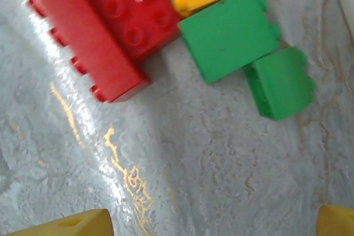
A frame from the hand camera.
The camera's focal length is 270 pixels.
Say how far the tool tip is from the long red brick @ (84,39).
9.6 centimetres.

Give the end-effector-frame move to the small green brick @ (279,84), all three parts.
3.2 centimetres to the right, then 3.1 centimetres up, then 5.6 centimetres forward.

